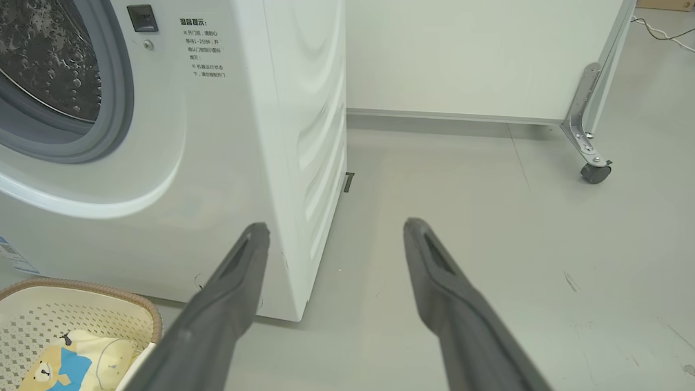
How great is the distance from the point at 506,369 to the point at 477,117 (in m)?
0.993

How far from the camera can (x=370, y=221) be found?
0.760m

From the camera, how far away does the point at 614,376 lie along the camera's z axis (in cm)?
50.6

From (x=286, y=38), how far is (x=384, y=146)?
663 mm

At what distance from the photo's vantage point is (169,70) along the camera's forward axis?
0.997 ft

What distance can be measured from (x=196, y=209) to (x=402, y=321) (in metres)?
0.376

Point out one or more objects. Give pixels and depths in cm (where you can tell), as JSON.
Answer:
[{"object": "caster", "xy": [593, 170], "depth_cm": 82.3}, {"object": "steel drum", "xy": [21, 27]}]

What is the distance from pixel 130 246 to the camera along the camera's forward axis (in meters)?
0.490

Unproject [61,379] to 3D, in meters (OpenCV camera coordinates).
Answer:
(-0.358, 0.231, 0.413)

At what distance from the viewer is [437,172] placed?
0.888m

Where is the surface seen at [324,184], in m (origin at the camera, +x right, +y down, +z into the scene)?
(-0.040, -0.019, 0.604)

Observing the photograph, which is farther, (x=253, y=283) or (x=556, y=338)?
(x=556, y=338)

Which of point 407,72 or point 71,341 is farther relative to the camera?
point 407,72

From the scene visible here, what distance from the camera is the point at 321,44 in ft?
1.560

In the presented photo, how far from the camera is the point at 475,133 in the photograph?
103.0cm

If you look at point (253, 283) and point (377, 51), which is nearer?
point (253, 283)

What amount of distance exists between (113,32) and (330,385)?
0.507 meters

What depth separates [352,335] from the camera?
56.3cm
